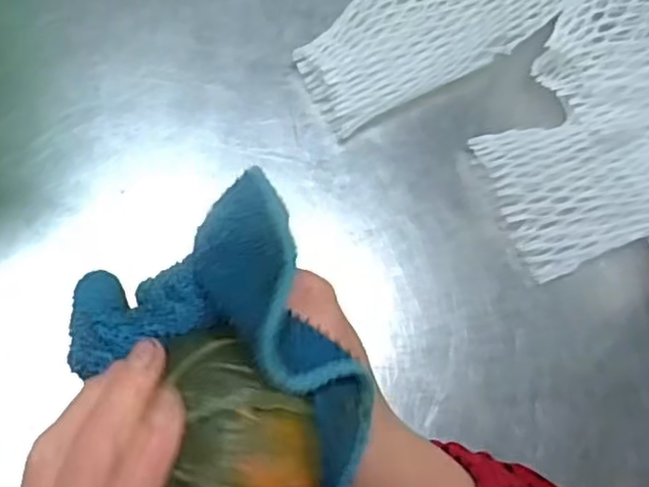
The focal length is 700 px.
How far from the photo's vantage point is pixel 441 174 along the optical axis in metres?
0.578

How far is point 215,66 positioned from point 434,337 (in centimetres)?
27.3

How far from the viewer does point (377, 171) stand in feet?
1.870

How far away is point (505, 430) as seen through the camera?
53.8 cm

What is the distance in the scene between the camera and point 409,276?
0.554m

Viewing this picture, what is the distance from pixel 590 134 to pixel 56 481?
46.2 cm

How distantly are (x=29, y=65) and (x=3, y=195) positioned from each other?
0.363 ft

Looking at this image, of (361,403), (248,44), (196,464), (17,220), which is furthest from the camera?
(248,44)

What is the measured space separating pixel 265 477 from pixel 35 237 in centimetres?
35.3

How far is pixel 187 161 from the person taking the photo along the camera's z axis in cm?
54.2

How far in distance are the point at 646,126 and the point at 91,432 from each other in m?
0.471

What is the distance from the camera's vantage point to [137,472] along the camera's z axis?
0.227m

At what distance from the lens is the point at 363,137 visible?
57.4 cm

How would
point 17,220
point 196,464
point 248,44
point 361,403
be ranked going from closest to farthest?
point 196,464
point 361,403
point 17,220
point 248,44

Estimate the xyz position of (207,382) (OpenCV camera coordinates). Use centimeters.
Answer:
(-4.3, 4.9, 24.5)

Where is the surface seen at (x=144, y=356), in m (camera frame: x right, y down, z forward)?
(-0.069, 0.043, 0.256)

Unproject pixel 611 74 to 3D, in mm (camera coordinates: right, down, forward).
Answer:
(201, -124, 560)

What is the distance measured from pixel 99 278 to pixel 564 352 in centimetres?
36.4

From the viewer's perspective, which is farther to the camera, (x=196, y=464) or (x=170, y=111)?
(x=170, y=111)

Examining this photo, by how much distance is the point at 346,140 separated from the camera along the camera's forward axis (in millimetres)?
571

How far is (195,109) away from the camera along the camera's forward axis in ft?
1.816

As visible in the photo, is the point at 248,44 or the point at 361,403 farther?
the point at 248,44
